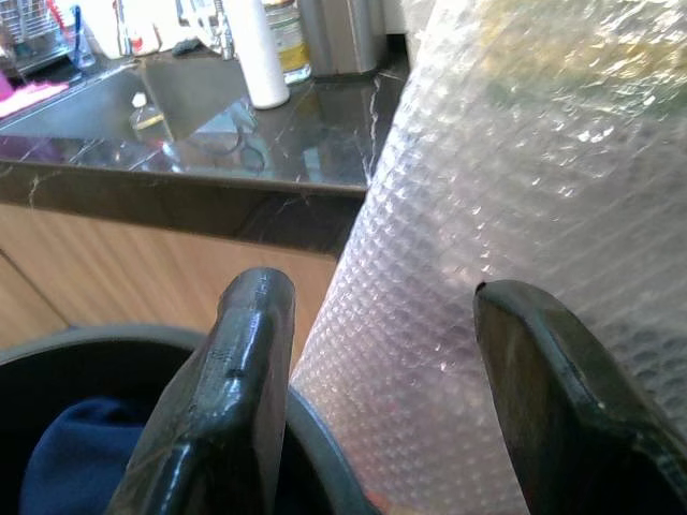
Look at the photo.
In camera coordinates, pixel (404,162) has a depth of 173 mm.
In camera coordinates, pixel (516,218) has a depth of 146 mm.
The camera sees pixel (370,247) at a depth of 208 mm.
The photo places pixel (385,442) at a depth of 232 mm.
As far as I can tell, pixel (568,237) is 138 mm from the camera.
